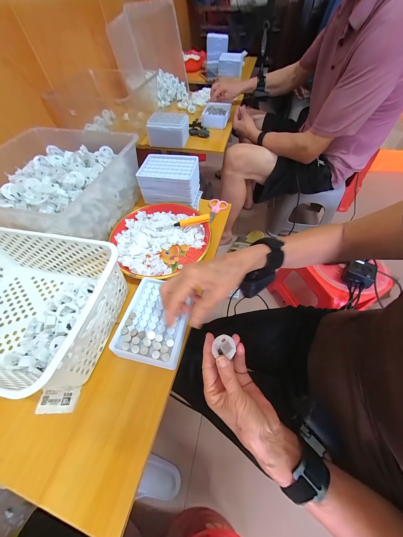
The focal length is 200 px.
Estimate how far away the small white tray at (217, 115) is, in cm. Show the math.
Endpoints: (201, 115), (229, 115)
Physical size ≈ 11.9 cm
Size in the image = 229 - 201 = 28 px
Depth = focal length · physical size / size in the image = 200 · 11.9 / 28 = 85.0 cm
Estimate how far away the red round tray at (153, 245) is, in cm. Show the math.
Endpoints: (108, 239), (210, 239)
Physical size ≈ 23.3 cm
Size in the image = 210 - 108 = 102 px
Depth = focal length · physical size / size in the image = 200 · 23.3 / 102 = 45.7 cm
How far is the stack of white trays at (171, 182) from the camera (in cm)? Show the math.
Endpoints: (136, 179), (199, 179)
Physical size ≈ 16.2 cm
Size in the image = 199 - 136 = 63 px
Depth = focal length · physical size / size in the image = 200 · 16.2 / 63 = 51.4 cm
